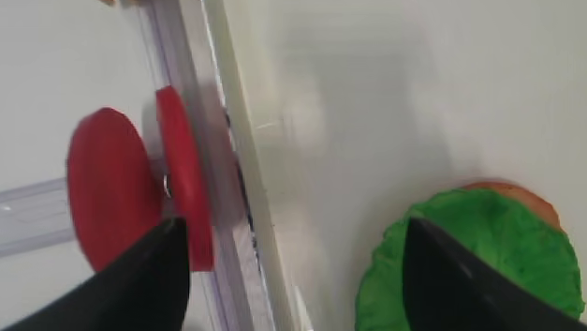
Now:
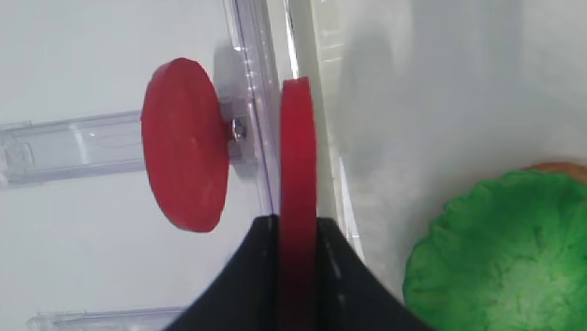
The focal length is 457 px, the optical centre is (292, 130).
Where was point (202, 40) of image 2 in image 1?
[129, 99]
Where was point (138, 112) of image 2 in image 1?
[60, 178]
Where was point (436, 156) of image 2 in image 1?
[370, 189]
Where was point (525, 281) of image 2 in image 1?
hidden
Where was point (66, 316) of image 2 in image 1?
out of view
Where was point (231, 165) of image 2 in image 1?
hidden
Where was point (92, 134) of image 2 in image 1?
[7, 208]
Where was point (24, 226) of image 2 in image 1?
out of view
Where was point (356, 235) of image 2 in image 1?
[303, 284]
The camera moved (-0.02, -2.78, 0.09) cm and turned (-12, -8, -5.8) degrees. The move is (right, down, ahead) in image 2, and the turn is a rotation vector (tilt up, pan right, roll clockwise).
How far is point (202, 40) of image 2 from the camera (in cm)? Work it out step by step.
Match in image 1: (129, 99)
Lens distortion: small
Corrected for the turn = (129, 99) rotated by (12, 8, 5.8) degrees = (202, -10)
Disparity in y = -10 - 40 = -50 px
Pixels from centre = -10 - 130 = -140 px
Depth = (focal length * move down - pixels from centre * move ahead) / disparity = (457 * (-2.78) - (-140) * 0.09) / (-50) = (-1270.46 - (-12.6)) / (-50) = -1257.86 / (-50) = 25.2 cm
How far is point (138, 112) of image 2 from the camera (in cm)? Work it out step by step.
Match in image 1: (60, 178)
Lens distortion: small
Corrected for the turn = (60, 178) rotated by (12, 8, 5.8) degrees = (136, 63)
Disparity in y = 63 - 112 = -49 px
Pixels from centre = 63 - 130 = -67 px
Depth = (focal length * move down - pixels from centre * move ahead) / disparity = (457 * (-2.78) - (-67) * 0.09) / (-49) = (-1270.46 - (-6.03)) / (-49) = -1264.43 / (-49) = 25.8 cm
